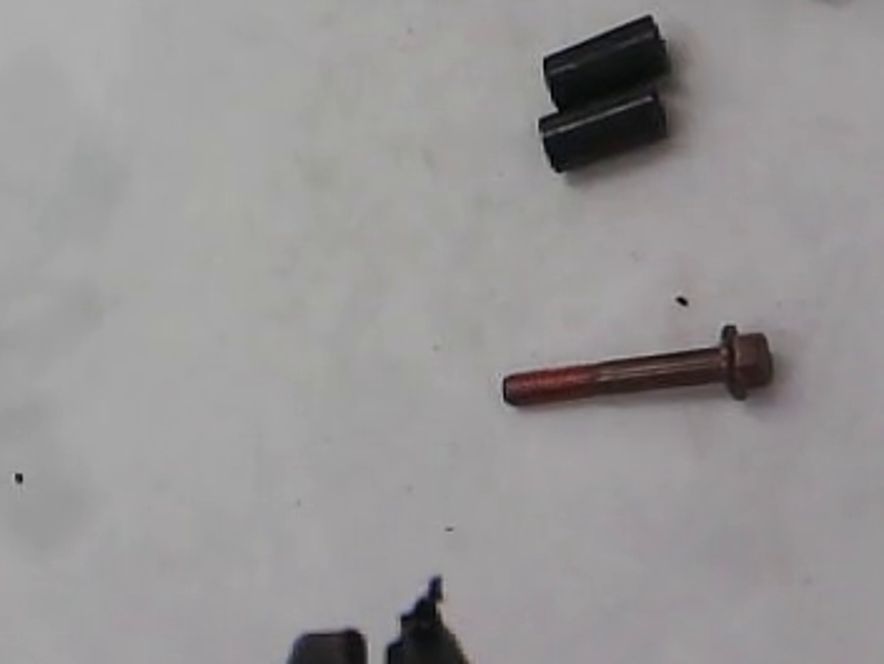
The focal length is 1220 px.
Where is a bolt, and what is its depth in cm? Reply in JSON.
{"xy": [740, 367], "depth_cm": 32.5}
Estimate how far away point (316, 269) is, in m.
0.406
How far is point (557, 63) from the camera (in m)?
0.363
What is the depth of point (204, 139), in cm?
43.9
